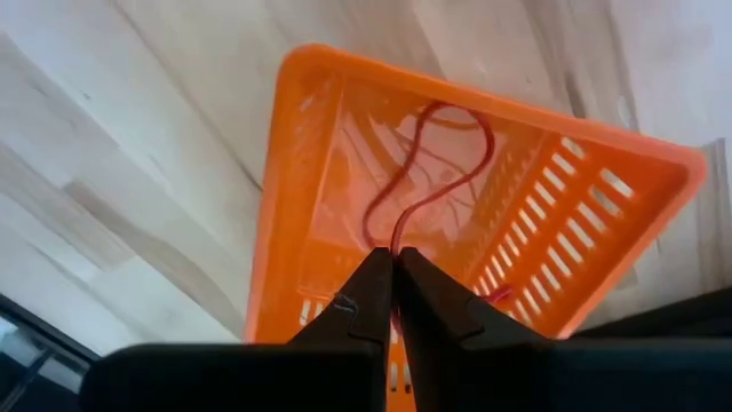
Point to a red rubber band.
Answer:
(408,163)

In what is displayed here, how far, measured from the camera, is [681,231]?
17.3cm

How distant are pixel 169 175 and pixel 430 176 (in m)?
0.121

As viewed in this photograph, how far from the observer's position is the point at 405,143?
0.511ft

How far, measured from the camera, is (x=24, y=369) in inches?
10.13

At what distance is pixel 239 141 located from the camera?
16.2cm

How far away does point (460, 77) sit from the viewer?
14.1 cm

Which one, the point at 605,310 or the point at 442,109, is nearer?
the point at 442,109

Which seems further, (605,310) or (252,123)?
(605,310)

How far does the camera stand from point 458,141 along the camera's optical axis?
0.505 feet

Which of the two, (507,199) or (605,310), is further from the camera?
(605,310)

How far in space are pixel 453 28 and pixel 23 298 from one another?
0.955ft

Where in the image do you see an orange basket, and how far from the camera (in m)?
(342,149), 0.157 m

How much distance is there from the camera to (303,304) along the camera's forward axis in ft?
0.636

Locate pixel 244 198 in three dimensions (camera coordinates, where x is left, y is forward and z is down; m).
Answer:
(0.058, 0.178, -0.002)

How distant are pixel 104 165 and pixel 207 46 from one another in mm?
82

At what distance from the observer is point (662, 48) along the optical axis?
131mm

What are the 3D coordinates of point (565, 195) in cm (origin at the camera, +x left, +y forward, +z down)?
(-7.5, 13.8, -0.3)

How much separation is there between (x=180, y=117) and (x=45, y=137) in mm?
68
